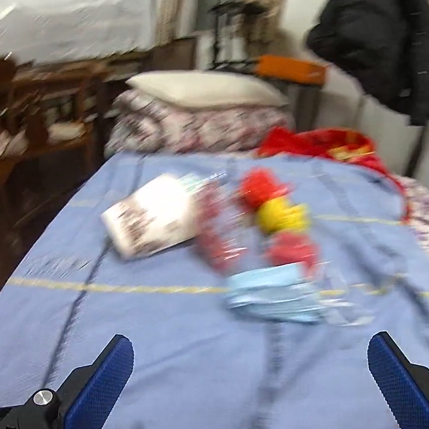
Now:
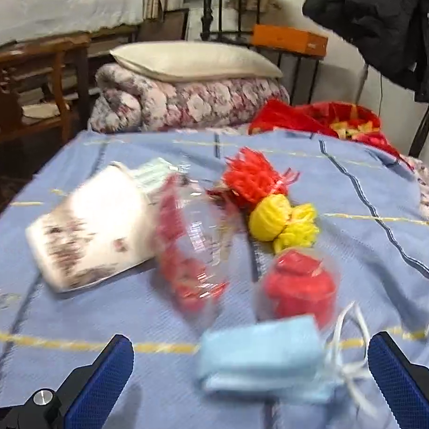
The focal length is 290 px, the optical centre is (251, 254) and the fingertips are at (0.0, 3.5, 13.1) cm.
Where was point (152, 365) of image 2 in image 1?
[193, 301]
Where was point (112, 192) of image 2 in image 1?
[166, 191]
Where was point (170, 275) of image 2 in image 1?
[205, 248]
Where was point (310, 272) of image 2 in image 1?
[301, 243]
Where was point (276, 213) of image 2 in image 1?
[278, 209]
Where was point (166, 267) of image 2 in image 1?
[202, 243]
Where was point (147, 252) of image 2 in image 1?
[190, 233]
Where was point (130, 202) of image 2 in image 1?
[178, 199]
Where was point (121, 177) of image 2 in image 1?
[170, 183]
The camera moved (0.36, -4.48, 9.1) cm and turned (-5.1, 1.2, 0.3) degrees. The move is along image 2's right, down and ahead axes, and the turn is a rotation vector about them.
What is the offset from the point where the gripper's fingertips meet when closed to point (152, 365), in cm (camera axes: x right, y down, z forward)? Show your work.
In image 1: (193, 301)
Lens distortion: too large to triangulate
Estimated depth ≈ 14.4 cm
Right of the camera ≈ -5.4 cm
Down from the camera ≈ 6.1 cm
Offset = (right, down, depth) - fingertips = (-5.4, 6.1, 14.4) - (0.0, 3.5, 13.1) = (-5.4, 2.6, 1.3) cm
Would the fingertips close on that exact spot? no
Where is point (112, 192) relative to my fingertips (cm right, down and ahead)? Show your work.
In image 1: (166, 191)
Lens distortion: too large to triangulate
Estimated depth ≈ 17.7 cm
Right of the camera ≈ -9.4 cm
Down from the camera ≈ -4.2 cm
Offset = (right, down, depth) - fingertips = (-9.4, -4.2, 17.7) - (0.0, 3.5, 13.1) = (-9.4, -7.7, 4.6) cm
Would the fingertips close on that exact spot? no
